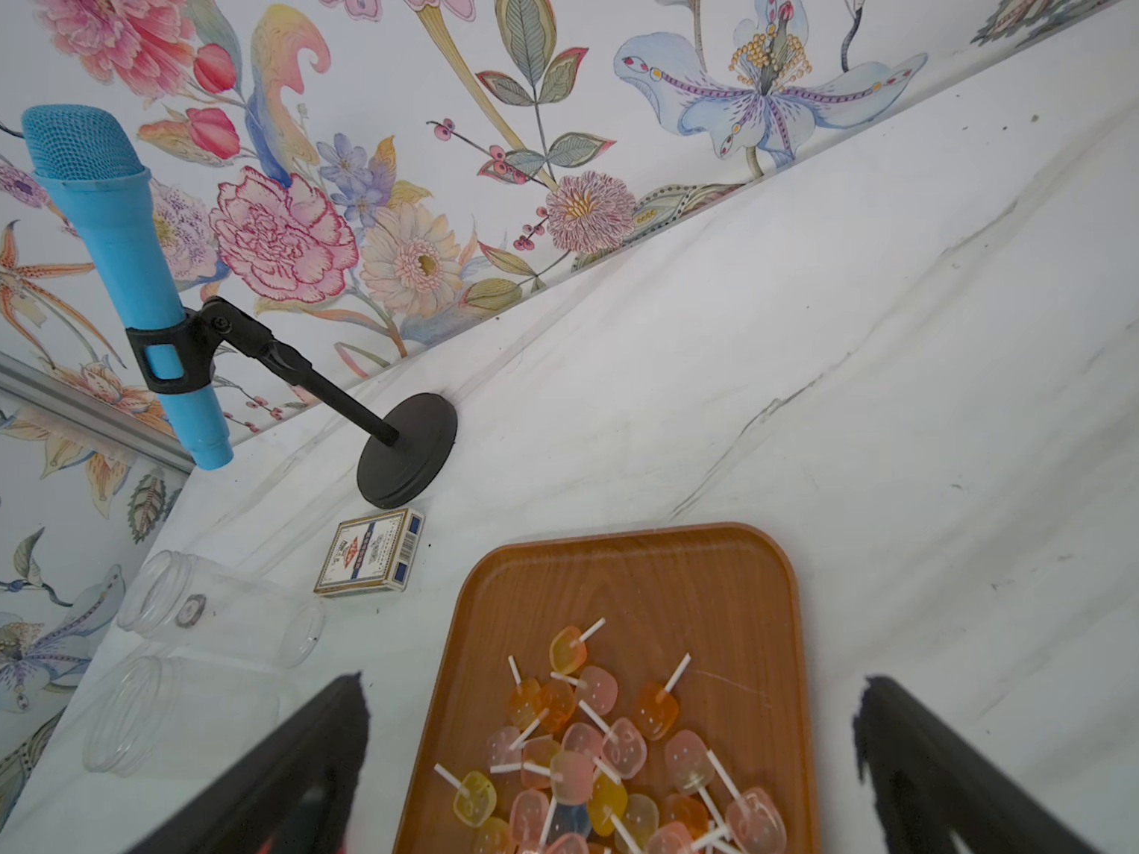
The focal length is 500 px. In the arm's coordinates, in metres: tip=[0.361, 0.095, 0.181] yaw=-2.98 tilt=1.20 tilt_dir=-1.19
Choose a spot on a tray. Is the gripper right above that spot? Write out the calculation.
Tray: at (696, 588)
Spot straight below the gripper: (803, 794)
Gap right in the picture ≈ -0.038 m
Gap up in the picture ≈ 0.089 m
Picture right, in the arm's axes = (cos(yaw), sin(yaw)) = (cos(-2.98), sin(-2.98)) = (-0.987, -0.161)
Picture up, in the arm's axes = (-sin(yaw), cos(yaw)) = (0.161, -0.987)
Move = gap right × picture right + gap up × picture up = -0.038 × (-0.987, -0.161) + 0.089 × (0.161, -0.987) = (0.052, -0.082) m
Target = tip + move = (0.361, 0.095) + (0.052, -0.082) = (0.413, 0.013) m
Distance to move = √(0.052² + (-0.082)²) = 0.097 m
Lined up (within 0.02 m)? 0.097 ≥ 0.02, so no
